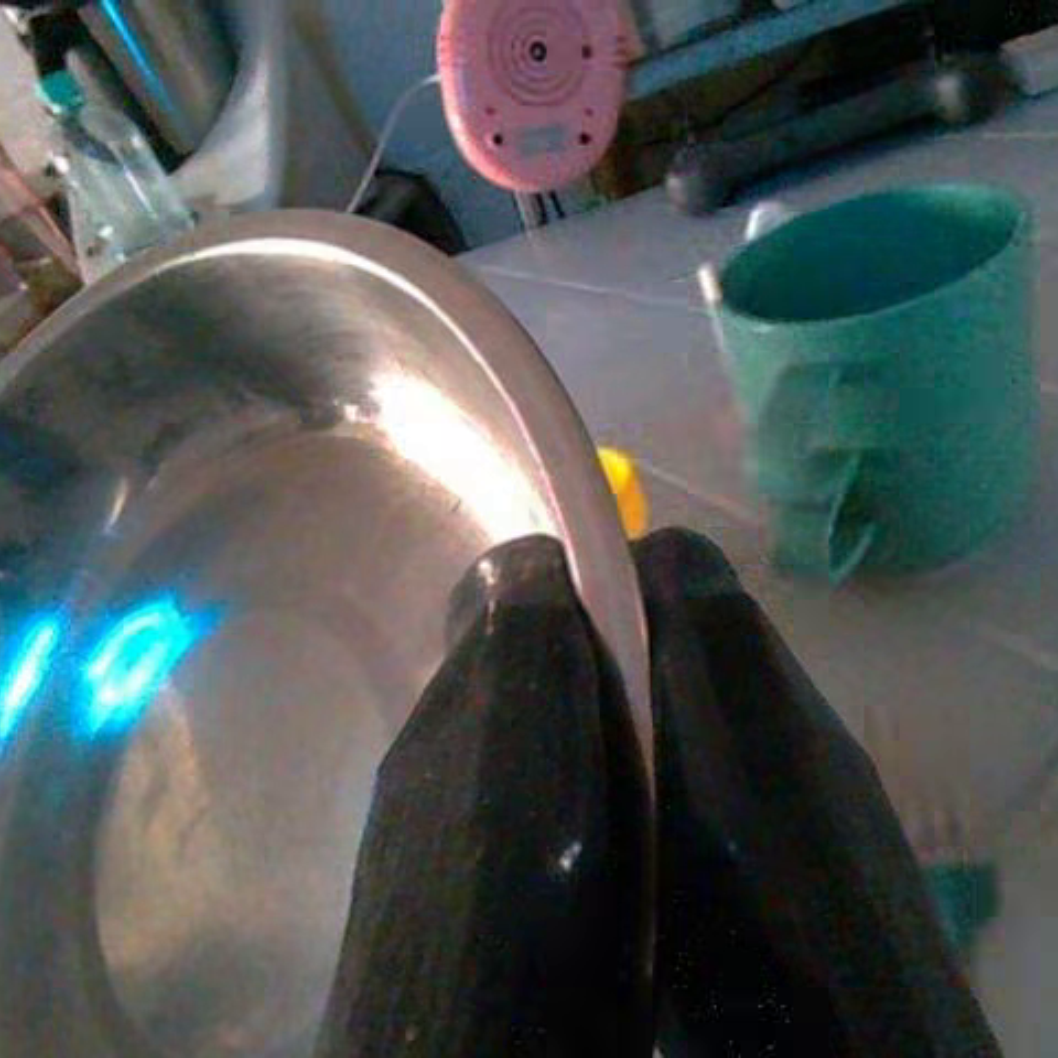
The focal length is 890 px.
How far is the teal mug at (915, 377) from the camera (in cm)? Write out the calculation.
Physical size: about 7.6 cm
Edge pixels: (734, 401), (1037, 361)
Size in pixels = sqrt((1037 - 734)^2 + (401 - 361)^2) = 306 px
Depth = focal length * physical size / size in pixels = 890 * 7.6 / 306 = 22.1 cm
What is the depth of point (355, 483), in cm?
14.5
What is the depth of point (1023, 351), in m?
0.22
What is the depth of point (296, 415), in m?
0.15
